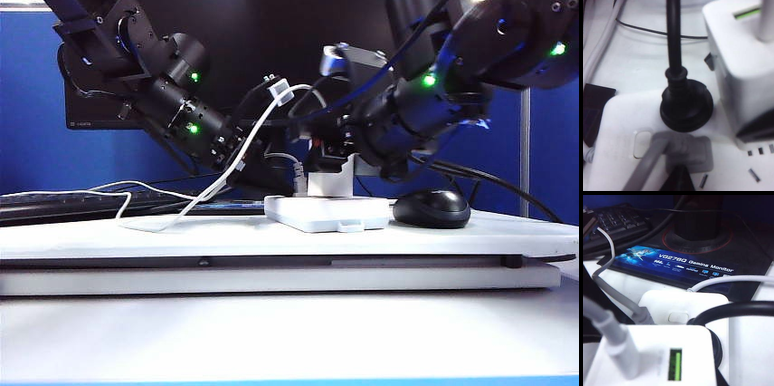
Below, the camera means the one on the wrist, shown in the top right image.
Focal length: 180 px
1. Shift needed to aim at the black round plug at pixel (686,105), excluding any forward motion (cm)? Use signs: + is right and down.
+0.2, -2.5
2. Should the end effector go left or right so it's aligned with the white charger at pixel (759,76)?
right
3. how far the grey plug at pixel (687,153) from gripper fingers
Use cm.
0.9
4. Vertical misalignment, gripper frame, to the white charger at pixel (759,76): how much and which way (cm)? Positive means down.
-5.9
